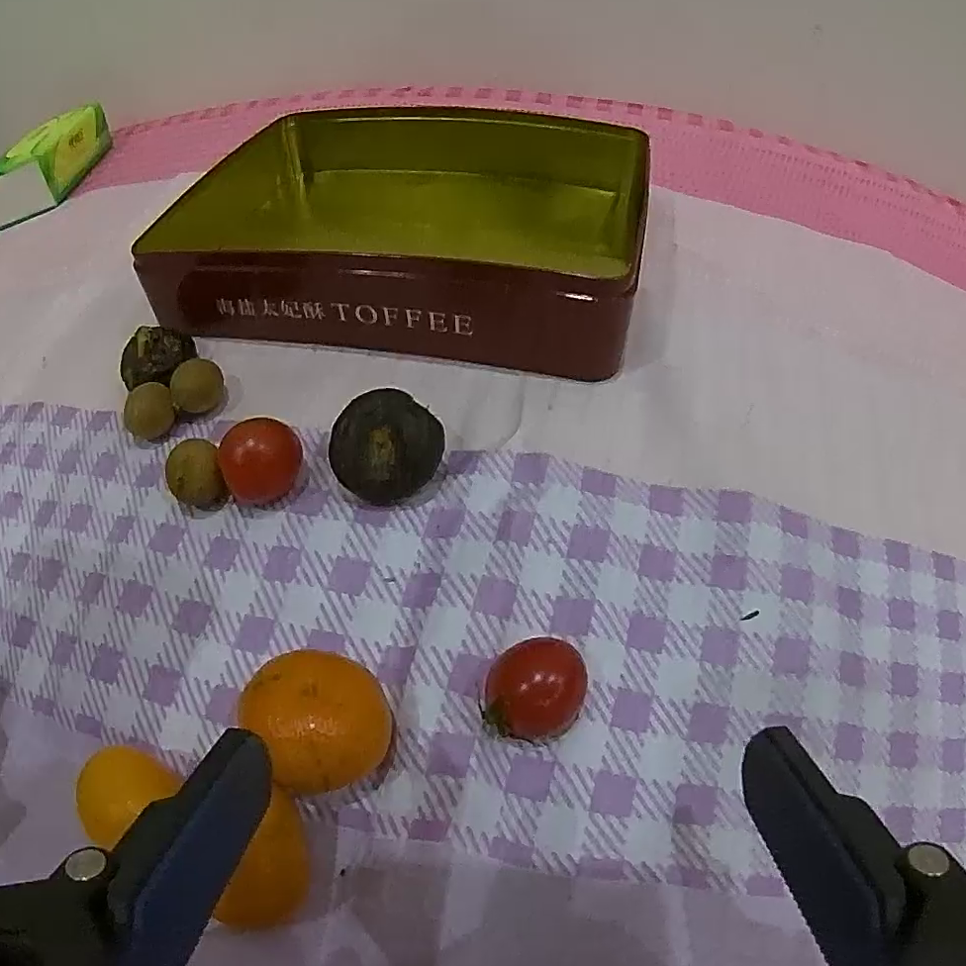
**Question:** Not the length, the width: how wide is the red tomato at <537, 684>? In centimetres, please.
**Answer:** 2.7 cm

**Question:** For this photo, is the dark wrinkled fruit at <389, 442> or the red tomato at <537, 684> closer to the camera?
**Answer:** the red tomato

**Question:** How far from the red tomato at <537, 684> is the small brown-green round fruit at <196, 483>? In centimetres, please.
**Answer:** 13.4 cm

